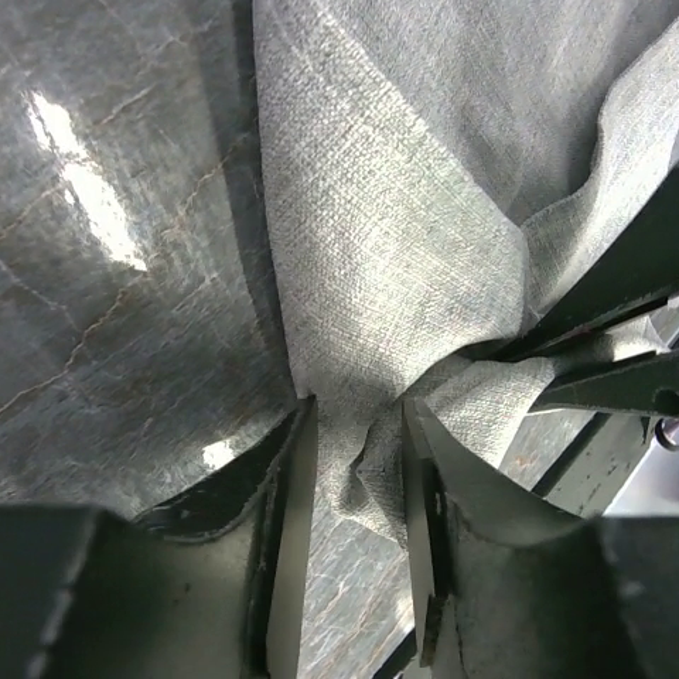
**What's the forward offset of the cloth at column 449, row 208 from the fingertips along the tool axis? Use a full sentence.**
Along the gripper's pointing direction, the cloth at column 449, row 208 lies ahead of the fingertips by 3.0 cm.

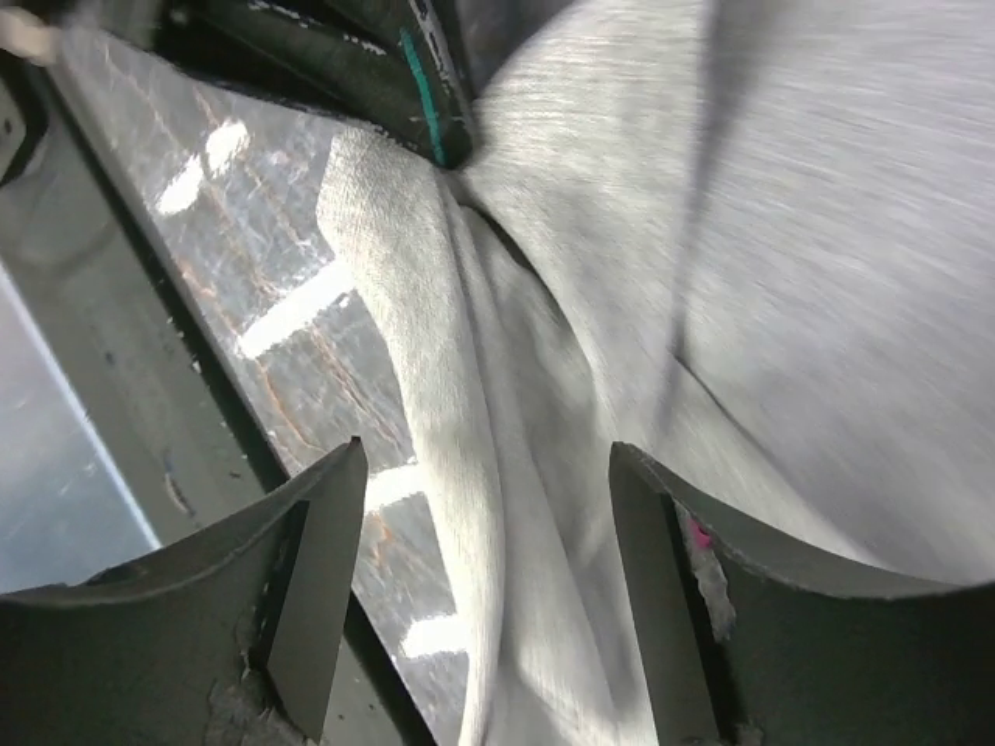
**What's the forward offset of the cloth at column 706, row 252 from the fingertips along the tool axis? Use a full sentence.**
Along the gripper's pointing direction, the cloth at column 706, row 252 lies ahead of the fingertips by 4.5 cm.

